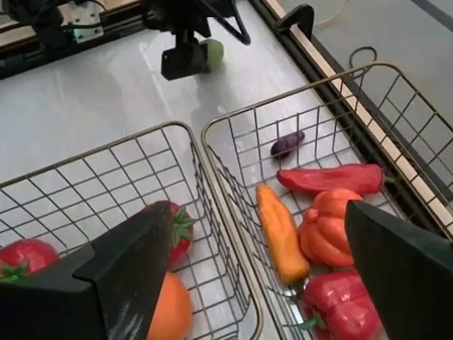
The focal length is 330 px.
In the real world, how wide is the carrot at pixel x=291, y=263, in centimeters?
Around 3.6 centimeters, I'd say.
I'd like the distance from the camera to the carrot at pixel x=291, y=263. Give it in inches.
The camera is 13.7 inches from the carrot at pixel x=291, y=263.
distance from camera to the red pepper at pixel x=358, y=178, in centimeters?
Maybe 38.2 centimeters.
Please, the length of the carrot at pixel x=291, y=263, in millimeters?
It's 116 millimeters long.
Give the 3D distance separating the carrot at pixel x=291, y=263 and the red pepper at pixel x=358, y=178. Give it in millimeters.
Close to 127 millimeters.
